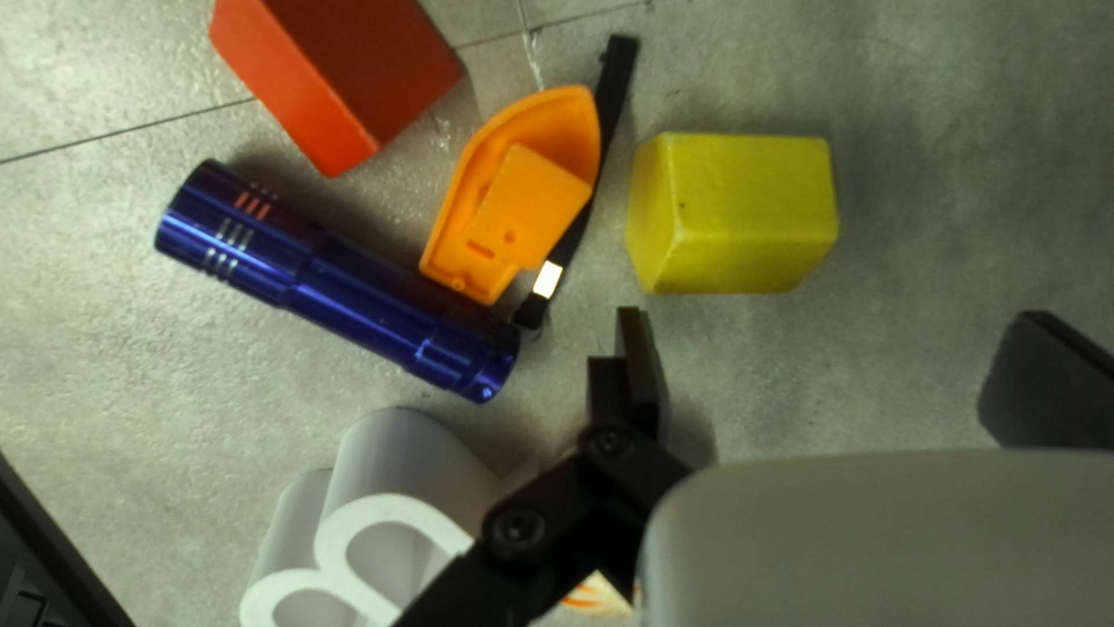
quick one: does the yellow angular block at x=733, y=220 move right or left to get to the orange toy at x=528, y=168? left
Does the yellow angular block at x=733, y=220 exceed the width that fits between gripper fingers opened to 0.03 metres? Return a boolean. true
